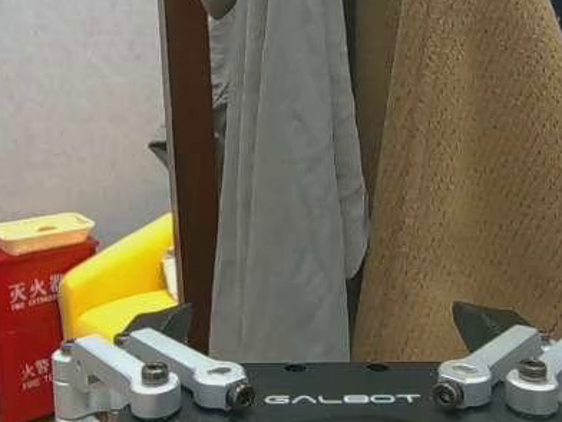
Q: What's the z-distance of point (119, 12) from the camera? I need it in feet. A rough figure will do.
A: Maybe 7 feet.
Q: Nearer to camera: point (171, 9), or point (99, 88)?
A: I'd say point (171, 9).
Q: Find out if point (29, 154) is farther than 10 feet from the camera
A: No
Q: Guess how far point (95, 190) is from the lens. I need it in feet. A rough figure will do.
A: Roughly 7 feet from the viewpoint.
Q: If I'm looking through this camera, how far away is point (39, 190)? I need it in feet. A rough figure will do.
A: About 6 feet.
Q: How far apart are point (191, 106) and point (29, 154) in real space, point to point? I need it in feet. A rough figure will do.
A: Roughly 6 feet.
